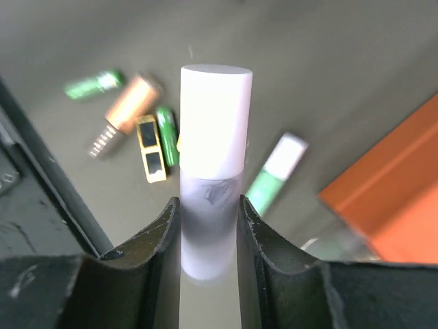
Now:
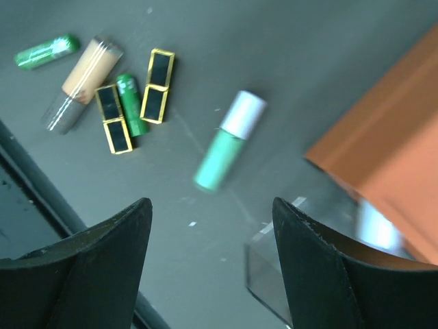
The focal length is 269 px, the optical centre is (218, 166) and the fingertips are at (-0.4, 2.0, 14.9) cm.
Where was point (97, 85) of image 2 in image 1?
[139, 118]
